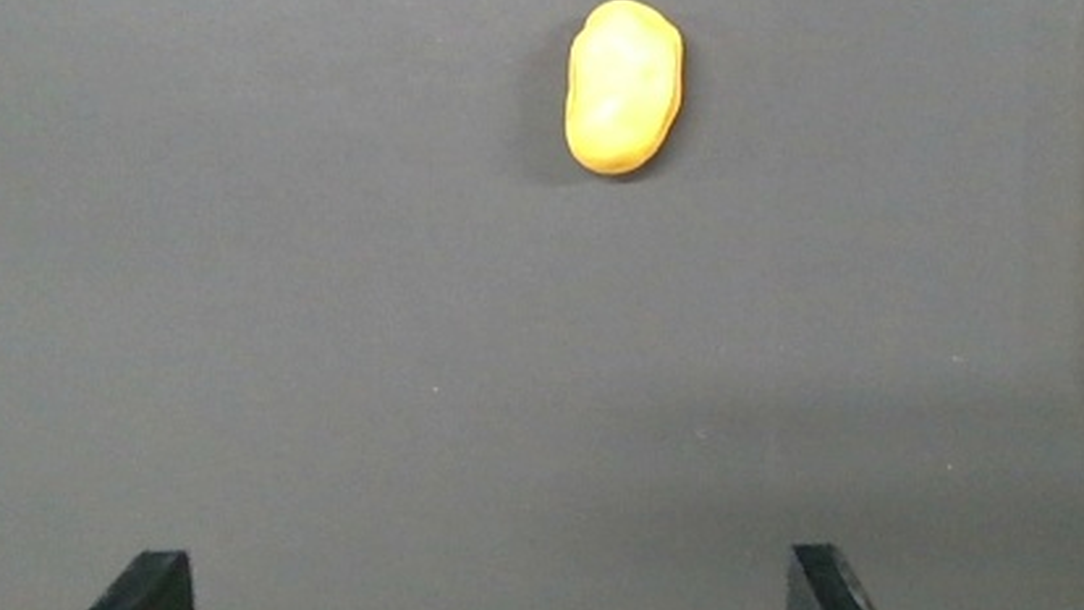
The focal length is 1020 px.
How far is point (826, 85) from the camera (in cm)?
57.7
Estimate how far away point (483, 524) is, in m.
0.612
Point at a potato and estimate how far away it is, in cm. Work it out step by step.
Pixel: (627, 87)
Edge pixels: (620, 177), (631, 2)
Size in the image = √((631 − 620)² + (177 − 2)²) = 175 px
Real size ≈ 9.3 cm
Distance = focal length × real size ÷ size in the image = 1020 × 9.3 ÷ 175 = 54.2 cm
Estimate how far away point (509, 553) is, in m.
0.613
